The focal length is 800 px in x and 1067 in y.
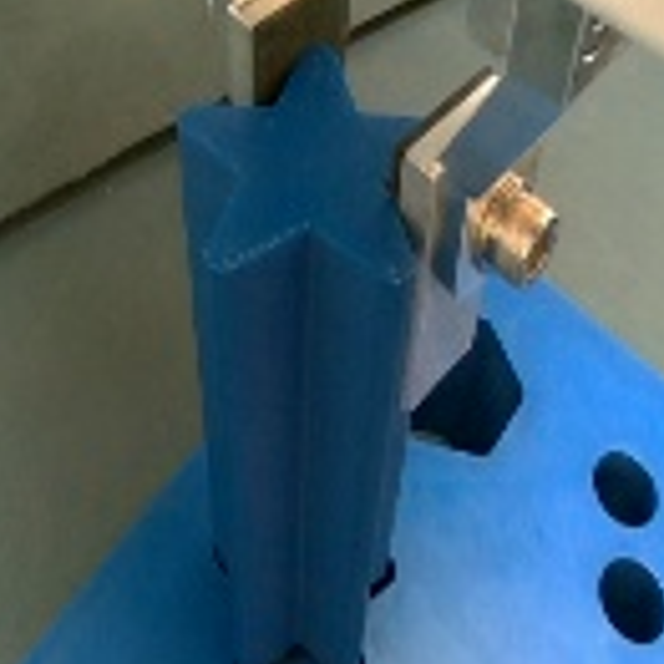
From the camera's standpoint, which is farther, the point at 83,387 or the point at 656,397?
the point at 83,387

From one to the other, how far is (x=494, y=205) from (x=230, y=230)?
0.120 ft

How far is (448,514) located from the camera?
0.698ft

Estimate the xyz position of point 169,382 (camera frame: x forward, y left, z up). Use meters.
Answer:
(0.281, 0.058, -0.014)

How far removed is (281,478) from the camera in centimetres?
14.1

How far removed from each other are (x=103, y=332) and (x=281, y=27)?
6.89 inches

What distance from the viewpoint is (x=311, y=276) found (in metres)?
0.117

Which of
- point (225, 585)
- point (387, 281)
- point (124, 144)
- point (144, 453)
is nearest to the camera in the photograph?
point (387, 281)

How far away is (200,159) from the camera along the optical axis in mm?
129

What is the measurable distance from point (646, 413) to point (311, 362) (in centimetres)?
15.0

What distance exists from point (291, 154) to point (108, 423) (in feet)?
0.547

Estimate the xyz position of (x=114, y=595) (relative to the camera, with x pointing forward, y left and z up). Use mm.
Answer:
(188, 53, -48)

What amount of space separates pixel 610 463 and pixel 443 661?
75 mm

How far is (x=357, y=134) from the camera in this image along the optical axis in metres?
0.127

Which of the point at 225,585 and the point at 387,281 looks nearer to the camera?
the point at 387,281

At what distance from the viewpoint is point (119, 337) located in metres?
0.288

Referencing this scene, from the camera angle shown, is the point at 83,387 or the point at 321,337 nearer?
the point at 321,337

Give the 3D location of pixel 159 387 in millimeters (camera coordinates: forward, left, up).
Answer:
(279, 61, -15)

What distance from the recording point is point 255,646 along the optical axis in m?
0.173

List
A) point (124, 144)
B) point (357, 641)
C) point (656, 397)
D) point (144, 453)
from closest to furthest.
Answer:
point (357, 641), point (656, 397), point (144, 453), point (124, 144)

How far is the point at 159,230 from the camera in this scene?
315 mm

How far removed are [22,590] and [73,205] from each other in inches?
4.96

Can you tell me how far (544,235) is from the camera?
0.356ft
